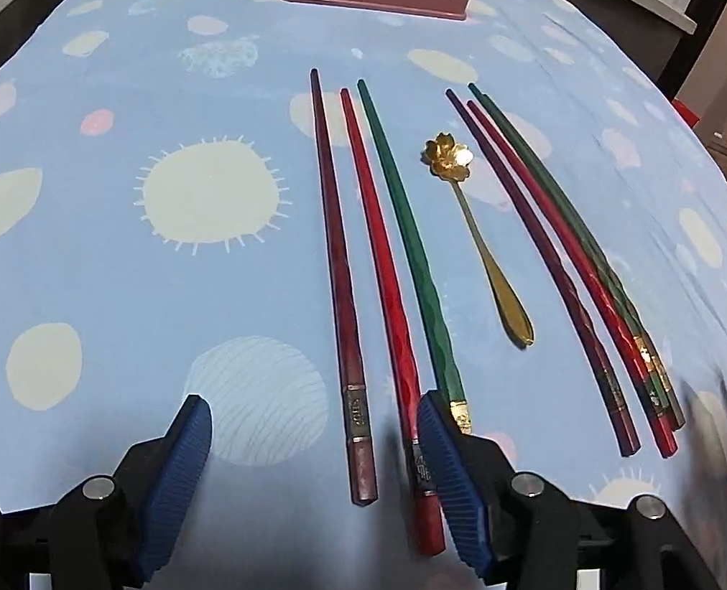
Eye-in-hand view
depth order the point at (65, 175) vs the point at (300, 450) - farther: point at (65, 175)
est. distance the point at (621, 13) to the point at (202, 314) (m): 1.133
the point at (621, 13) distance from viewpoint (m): 0.756
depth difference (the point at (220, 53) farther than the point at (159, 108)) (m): 0.039
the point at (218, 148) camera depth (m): 0.195
